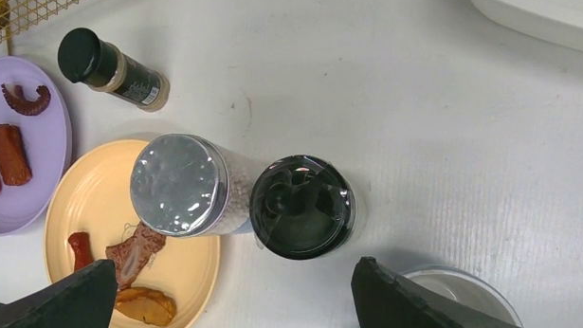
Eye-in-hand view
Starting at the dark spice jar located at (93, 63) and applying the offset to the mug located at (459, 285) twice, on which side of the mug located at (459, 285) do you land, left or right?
right
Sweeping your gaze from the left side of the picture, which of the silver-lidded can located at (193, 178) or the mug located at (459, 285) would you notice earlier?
the silver-lidded can
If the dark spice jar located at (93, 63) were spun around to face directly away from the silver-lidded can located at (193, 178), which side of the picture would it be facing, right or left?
left
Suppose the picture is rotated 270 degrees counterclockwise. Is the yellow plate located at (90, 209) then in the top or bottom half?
top
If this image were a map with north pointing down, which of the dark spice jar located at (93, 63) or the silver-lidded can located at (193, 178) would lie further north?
the silver-lidded can
